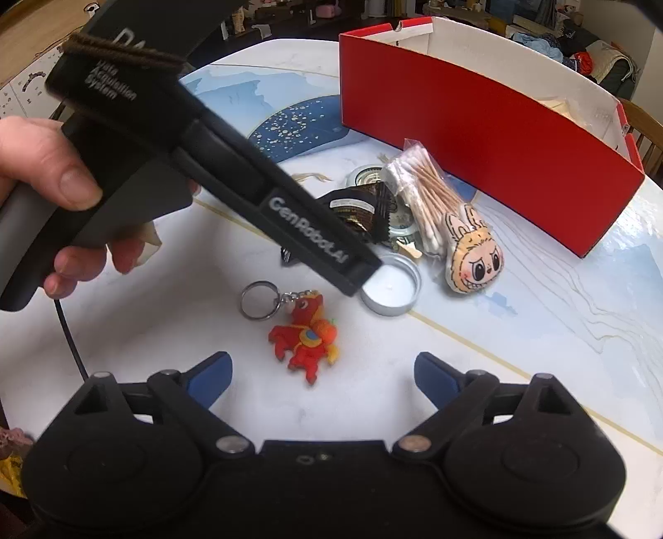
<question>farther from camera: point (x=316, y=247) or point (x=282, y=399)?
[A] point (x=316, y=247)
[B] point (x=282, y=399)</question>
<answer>B</answer>
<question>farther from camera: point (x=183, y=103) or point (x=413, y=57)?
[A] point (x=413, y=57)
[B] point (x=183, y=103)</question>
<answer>A</answer>
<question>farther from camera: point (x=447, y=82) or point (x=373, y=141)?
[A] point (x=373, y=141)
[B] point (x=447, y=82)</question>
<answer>A</answer>
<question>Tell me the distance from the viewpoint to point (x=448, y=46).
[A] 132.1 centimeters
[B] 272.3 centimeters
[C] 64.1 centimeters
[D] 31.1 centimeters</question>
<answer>D</answer>
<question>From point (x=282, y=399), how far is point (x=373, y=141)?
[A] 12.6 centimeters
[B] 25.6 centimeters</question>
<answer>B</answer>
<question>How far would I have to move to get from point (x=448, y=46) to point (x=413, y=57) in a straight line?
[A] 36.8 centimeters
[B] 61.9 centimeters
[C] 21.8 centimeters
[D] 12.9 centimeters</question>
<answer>C</answer>
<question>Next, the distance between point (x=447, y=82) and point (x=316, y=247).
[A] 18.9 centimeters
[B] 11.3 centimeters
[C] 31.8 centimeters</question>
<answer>A</answer>
